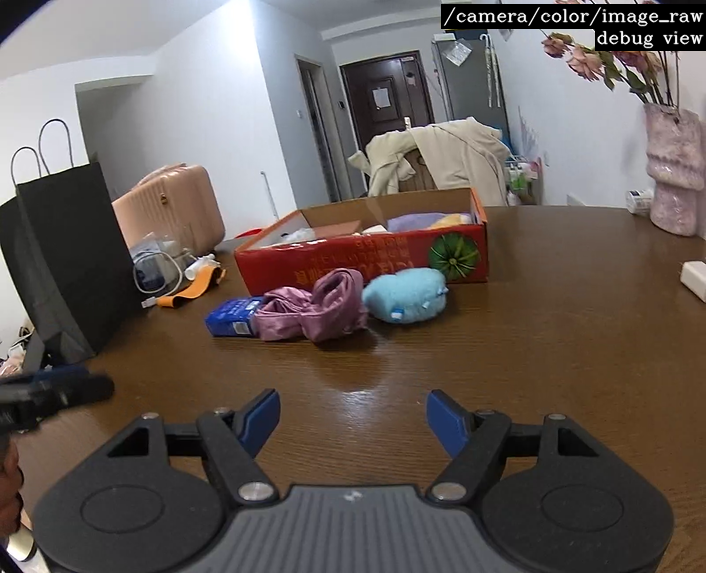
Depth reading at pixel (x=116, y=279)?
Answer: 0.52 meters
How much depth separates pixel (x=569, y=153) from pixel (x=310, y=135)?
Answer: 2.03 meters
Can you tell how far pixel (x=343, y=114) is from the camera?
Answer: 3.94 meters
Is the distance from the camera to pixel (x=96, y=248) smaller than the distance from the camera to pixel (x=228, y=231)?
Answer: yep
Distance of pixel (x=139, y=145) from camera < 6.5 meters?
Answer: yep
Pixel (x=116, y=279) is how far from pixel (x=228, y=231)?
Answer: 2.92 meters
